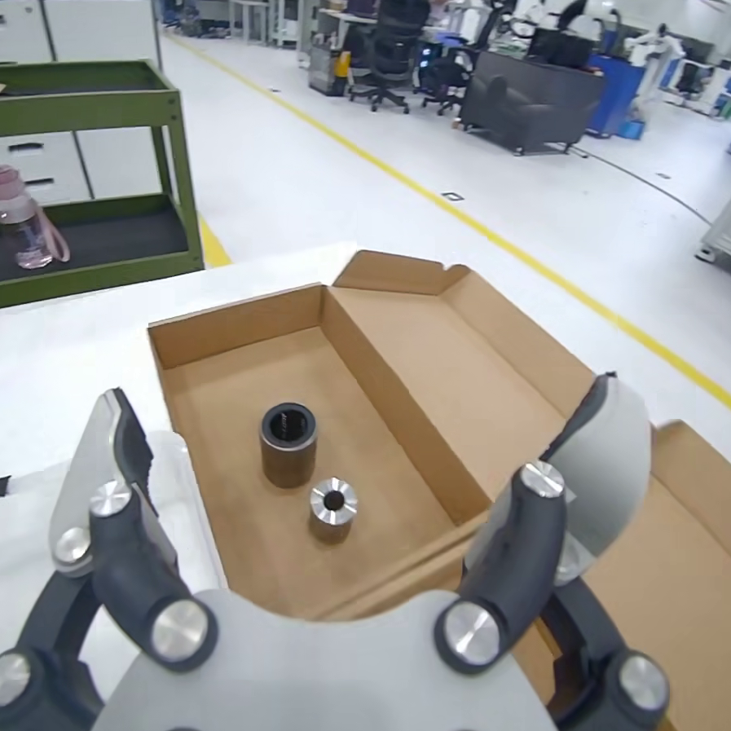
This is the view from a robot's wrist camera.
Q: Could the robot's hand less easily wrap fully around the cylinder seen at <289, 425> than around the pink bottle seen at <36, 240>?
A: no
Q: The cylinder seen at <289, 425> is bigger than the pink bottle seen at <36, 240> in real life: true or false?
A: false
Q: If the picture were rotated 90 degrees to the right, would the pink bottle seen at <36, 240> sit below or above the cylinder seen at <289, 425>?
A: above
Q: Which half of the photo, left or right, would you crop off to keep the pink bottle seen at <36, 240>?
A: right
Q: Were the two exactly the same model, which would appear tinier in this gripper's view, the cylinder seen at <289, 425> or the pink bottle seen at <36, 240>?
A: the pink bottle
